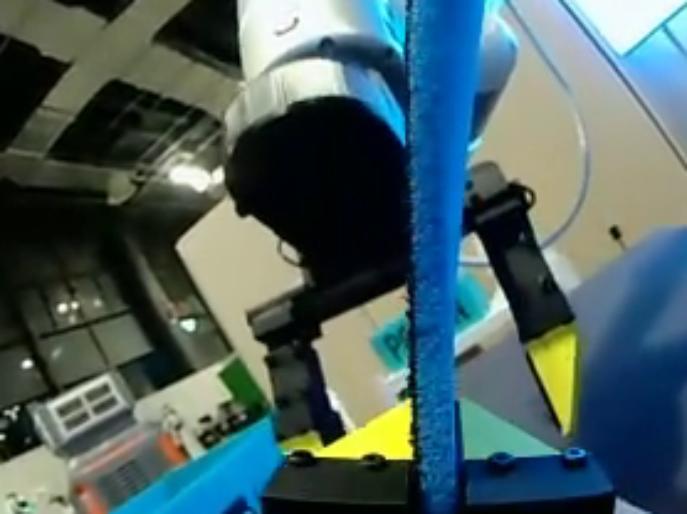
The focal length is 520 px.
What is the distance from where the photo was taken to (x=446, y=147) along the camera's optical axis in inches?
2.47

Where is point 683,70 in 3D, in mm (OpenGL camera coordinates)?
(1381, 758, -1716)

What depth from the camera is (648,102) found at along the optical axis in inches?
70.10

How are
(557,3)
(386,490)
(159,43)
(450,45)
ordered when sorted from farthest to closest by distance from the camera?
(159,43) → (557,3) → (386,490) → (450,45)

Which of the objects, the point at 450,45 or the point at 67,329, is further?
the point at 67,329

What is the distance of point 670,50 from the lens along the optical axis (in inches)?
67.87

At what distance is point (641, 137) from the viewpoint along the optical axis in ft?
5.90

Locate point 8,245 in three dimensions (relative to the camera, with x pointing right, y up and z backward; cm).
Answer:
(-586.2, 2.2, -772.7)

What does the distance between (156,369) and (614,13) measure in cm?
874.9

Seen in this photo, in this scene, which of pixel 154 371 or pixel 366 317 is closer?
pixel 366 317

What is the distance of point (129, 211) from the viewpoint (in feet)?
30.34

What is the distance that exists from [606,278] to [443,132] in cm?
85.7

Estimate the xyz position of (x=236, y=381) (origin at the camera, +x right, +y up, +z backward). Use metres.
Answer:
(-1.733, -1.968, -8.002)

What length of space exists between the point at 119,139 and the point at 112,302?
111.38 inches

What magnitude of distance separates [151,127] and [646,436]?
29.300 feet

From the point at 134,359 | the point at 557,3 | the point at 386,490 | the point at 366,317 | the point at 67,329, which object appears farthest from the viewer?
the point at 134,359

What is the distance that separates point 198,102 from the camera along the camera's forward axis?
25.967 feet

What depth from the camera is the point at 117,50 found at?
6.24 meters

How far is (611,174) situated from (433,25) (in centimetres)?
210.7

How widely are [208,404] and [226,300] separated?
20.080 feet

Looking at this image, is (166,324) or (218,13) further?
(166,324)

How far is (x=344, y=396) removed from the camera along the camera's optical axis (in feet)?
8.31

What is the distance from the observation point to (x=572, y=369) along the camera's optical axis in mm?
162
